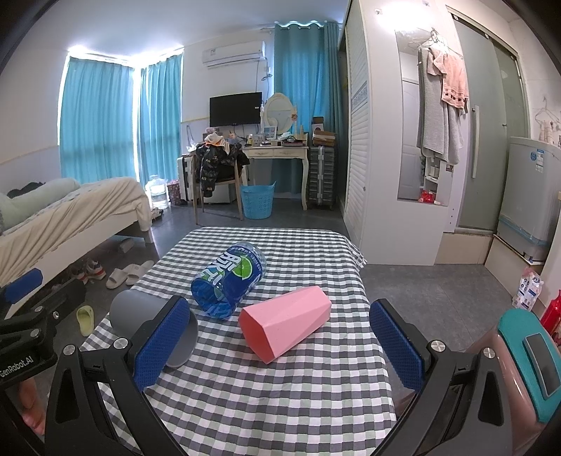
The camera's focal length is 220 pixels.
Depth to the surface at x=166, y=93, please. Tell me briefly. Somewhere near 2.57 m.
How far is the surface at x=330, y=58 away from the surface at x=277, y=109? Tell me briefly. approx 1.00 m
What's the range from the camera to the surface at x=185, y=179? Answer in a sentence. The camera is 2.57 m from the surface at x=185, y=179.
depth from camera for the surface at x=381, y=356
Tell me briefly. About 0.21 m from the camera.
please estimate depth for the surface at x=423, y=278
Answer in a sentence. Its depth is about 1.17 m.
Please compute the straight-line distance between the surface at x=153, y=366 and the surface at x=166, y=93. Answer in a sentence. I get 3.85 m.
Does the surface at x=277, y=109 appear closer to the camera than the surface at x=153, y=366 in this picture? (yes/no) No.
